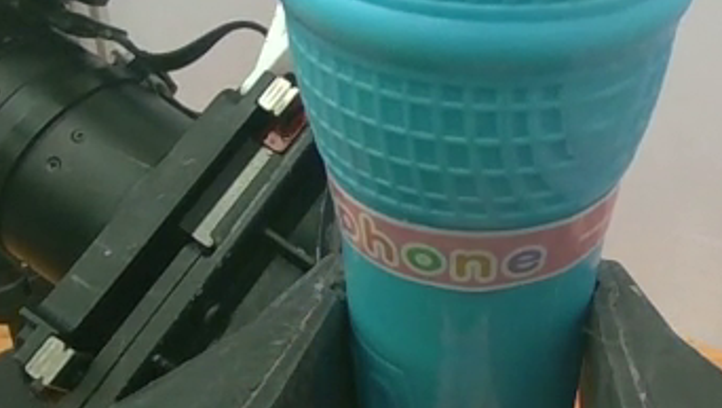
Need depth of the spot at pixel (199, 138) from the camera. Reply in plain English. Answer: From the viewpoint of this photo, the spot at pixel (199, 138) is 22.0 centimetres away.
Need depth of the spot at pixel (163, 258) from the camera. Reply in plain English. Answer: From the viewpoint of this photo, the spot at pixel (163, 258) is 21.8 centimetres away.
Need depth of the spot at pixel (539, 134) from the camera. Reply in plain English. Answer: From the viewpoint of this photo, the spot at pixel (539, 134) is 8.7 centimetres away.
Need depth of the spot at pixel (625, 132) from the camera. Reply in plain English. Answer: From the viewpoint of this photo, the spot at pixel (625, 132) is 9.2 centimetres away.
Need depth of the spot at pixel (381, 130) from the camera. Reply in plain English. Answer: From the viewpoint of this photo, the spot at pixel (381, 130) is 9.0 centimetres away.
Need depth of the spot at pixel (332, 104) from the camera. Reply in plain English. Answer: From the viewpoint of this photo, the spot at pixel (332, 104) is 9.2 centimetres away.
